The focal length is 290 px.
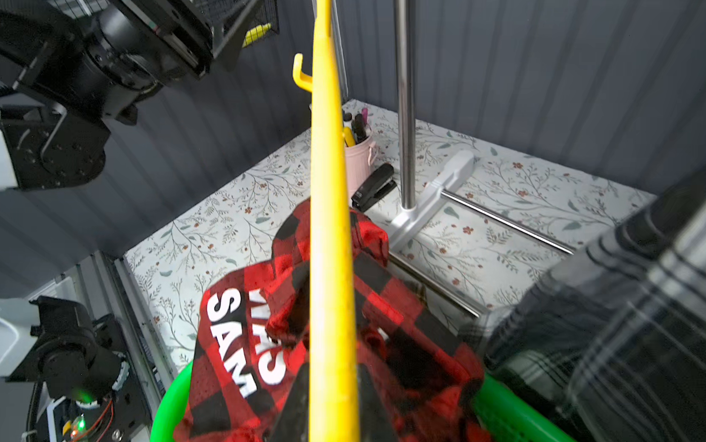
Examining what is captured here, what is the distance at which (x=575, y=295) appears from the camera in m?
0.18

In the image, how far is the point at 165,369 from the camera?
418 millimetres

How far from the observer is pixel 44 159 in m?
0.23

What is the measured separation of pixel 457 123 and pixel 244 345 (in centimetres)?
62.7

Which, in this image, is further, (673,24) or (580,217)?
(580,217)

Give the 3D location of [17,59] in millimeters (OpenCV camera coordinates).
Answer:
(-257, -115, 202)

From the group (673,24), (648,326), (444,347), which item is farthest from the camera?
(673,24)

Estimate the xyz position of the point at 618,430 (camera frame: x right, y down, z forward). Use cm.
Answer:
(14.4, 10.6, 16.6)

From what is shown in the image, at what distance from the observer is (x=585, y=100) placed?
49.1 cm

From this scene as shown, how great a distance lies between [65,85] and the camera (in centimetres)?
23.6

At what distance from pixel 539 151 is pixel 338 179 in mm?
636

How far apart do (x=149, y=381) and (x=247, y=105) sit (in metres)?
0.58

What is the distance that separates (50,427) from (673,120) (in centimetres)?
95.8

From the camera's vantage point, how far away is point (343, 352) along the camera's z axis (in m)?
0.07

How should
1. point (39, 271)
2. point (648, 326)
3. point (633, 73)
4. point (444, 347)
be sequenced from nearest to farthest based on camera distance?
point (648, 326), point (444, 347), point (633, 73), point (39, 271)

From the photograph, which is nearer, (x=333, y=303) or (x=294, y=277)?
(x=333, y=303)

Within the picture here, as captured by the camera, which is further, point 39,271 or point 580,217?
point 39,271

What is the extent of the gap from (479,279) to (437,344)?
21.0 cm

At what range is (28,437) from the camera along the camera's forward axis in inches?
14.22

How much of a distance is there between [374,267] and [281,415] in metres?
0.22

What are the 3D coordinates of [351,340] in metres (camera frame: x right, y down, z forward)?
(-0.001, 0.027, 0.070)

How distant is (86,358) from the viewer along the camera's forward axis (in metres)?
0.34

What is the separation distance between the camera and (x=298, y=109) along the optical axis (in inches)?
32.54
